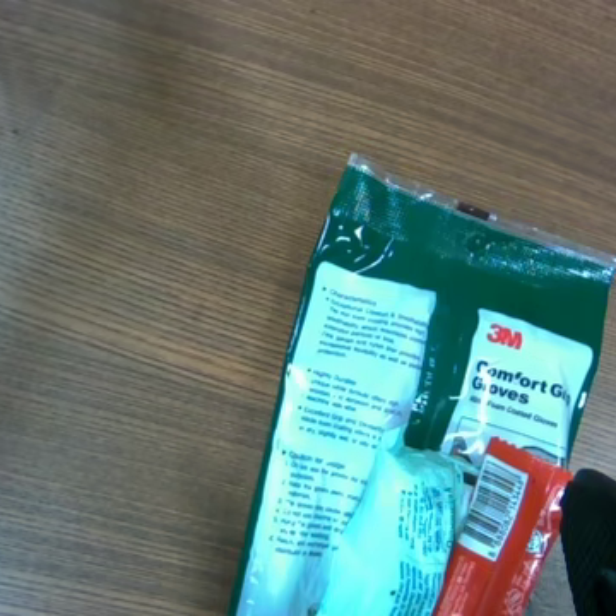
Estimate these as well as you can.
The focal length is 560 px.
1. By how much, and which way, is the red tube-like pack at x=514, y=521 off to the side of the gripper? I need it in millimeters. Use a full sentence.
Measured left/right from the fingertips, the red tube-like pack at x=514, y=521 sits 83 millimeters right.
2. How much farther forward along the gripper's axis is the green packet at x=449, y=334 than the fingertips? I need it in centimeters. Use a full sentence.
Along the tool axis, the green packet at x=449, y=334 sits beyond the tool tip by 13 centimeters.
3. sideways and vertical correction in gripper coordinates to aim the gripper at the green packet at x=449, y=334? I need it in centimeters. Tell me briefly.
You'd move 7 centimeters right and 4 centimeters down.
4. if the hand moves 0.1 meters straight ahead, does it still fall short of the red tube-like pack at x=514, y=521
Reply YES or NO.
NO
